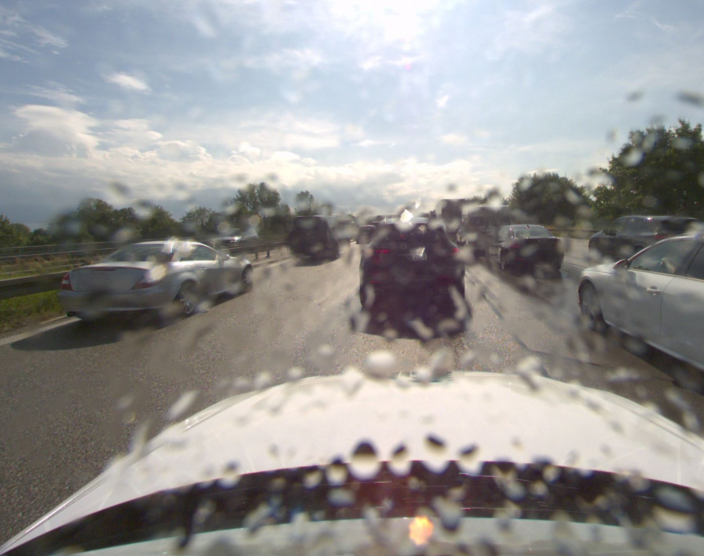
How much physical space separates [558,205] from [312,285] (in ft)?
150

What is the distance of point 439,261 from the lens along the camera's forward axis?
634cm

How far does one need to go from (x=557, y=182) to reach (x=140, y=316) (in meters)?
53.4

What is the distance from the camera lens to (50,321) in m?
7.60

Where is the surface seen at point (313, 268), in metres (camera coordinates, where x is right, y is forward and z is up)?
(-1.30, 14.55, 0.40)

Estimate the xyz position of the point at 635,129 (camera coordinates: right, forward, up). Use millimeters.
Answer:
(22739, 27473, 11654)

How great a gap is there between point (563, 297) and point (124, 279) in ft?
24.5

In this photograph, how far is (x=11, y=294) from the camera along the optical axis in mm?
7474

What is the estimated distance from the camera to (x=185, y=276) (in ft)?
23.8

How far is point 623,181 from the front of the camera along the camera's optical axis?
2820 cm

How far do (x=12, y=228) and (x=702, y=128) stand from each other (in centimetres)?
8219

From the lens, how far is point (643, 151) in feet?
85.3

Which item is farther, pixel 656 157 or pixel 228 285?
pixel 656 157

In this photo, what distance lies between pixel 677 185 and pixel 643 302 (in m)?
31.7

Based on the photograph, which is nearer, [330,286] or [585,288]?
[585,288]

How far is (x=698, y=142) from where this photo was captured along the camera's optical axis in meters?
24.1

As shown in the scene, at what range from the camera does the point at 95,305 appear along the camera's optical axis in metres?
6.62

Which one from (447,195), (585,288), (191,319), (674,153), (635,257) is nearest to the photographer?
(635,257)

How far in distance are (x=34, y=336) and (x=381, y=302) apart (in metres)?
5.05

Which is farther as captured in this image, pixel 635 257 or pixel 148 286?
pixel 148 286

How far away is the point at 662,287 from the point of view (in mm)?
3620

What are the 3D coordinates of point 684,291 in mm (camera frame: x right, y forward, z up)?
(3087, 3299, -151)

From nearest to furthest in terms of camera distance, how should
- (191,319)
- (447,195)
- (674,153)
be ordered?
(191,319) < (674,153) < (447,195)
